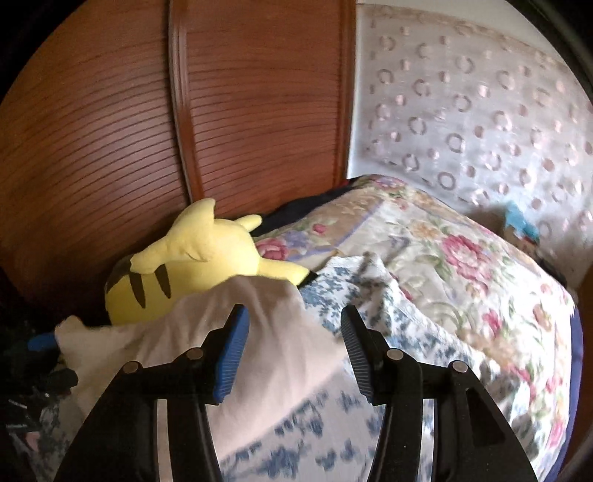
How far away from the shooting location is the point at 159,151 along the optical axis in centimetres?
49.9

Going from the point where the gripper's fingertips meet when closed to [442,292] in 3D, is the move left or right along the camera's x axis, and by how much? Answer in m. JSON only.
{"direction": "right", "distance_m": 0.432}

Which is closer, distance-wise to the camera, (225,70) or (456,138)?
(225,70)

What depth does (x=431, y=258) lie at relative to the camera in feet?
2.228

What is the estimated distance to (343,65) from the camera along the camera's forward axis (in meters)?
0.703

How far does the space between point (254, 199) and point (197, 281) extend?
463 mm

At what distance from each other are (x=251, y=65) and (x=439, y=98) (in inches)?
53.28

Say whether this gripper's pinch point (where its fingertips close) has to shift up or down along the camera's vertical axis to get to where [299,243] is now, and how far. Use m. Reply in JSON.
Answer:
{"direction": "up", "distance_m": 0.070}

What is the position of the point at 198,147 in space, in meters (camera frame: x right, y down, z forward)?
(-0.273, -0.305, 0.565)

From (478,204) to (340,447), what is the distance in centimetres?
175.6

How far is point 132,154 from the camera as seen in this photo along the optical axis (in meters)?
0.446

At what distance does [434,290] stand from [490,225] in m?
1.237

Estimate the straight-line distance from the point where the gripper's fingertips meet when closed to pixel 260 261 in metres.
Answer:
0.437

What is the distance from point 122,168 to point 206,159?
0.833 feet

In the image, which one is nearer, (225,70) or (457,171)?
(225,70)

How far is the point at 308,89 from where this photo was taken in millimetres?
695

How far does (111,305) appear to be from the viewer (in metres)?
0.368

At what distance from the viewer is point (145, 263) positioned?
1.309 feet

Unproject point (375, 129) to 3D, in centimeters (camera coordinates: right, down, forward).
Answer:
(65.6, -101.3, 159.0)

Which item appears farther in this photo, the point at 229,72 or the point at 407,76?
the point at 407,76

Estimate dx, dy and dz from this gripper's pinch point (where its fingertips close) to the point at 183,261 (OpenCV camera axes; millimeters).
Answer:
(-223, -22, 294)

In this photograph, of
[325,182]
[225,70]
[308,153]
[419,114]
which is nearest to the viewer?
[225,70]

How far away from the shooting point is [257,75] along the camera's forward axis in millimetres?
547

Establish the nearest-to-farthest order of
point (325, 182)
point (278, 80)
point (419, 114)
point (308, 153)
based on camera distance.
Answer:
point (278, 80), point (308, 153), point (325, 182), point (419, 114)

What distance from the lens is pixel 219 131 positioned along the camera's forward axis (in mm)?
584

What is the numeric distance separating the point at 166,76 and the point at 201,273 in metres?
0.520

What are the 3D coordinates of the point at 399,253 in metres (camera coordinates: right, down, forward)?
(0.342, -0.003, 0.699)
